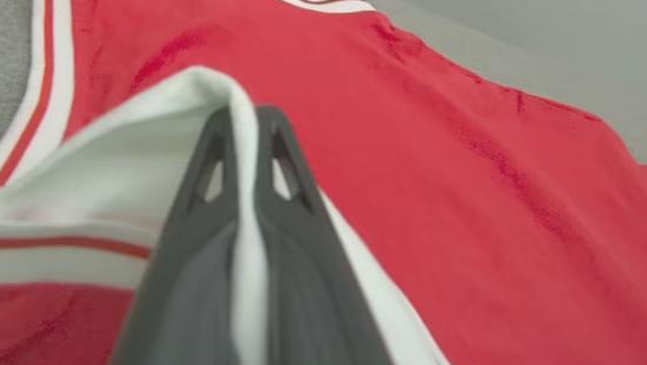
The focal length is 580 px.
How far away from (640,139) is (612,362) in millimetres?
252

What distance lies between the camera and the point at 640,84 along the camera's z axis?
3.160ft

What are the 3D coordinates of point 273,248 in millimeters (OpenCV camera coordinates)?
(-7, 9, 80)

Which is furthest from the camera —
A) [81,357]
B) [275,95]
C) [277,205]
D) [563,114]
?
[563,114]

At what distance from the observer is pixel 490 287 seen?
256mm

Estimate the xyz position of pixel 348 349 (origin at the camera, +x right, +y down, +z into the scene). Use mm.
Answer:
(3, 18, 69)

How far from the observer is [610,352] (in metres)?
0.273

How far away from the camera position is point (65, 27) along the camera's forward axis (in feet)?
0.687

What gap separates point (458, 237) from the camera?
0.263 meters

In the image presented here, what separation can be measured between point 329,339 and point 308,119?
0.616 ft

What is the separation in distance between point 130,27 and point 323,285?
7.35 inches

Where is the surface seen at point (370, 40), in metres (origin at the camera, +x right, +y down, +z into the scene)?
(0.026, -0.077, 0.315)

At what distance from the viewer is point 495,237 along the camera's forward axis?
0.275m

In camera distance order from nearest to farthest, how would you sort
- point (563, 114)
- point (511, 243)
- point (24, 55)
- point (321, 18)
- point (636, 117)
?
point (24, 55)
point (511, 243)
point (321, 18)
point (563, 114)
point (636, 117)

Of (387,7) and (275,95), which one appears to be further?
(387,7)

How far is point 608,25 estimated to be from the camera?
2.758ft

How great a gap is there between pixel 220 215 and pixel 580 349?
0.747 ft

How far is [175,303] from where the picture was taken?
0.068 meters

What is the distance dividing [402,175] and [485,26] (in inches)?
24.23

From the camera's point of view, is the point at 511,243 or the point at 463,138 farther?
the point at 463,138

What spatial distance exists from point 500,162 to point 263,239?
0.248 m

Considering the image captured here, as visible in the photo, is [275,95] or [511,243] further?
[511,243]

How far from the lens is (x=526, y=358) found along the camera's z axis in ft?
0.810
